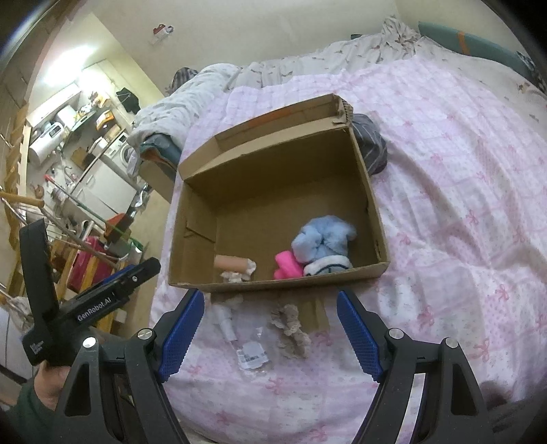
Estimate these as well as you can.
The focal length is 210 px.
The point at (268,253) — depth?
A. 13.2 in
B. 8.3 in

A

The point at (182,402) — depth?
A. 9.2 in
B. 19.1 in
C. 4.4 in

A

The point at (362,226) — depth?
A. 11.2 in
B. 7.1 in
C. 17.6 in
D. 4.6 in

A

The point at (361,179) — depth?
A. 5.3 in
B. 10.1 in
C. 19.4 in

B

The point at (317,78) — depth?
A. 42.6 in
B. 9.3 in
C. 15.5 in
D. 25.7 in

D

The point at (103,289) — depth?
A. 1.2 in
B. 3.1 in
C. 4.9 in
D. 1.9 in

C

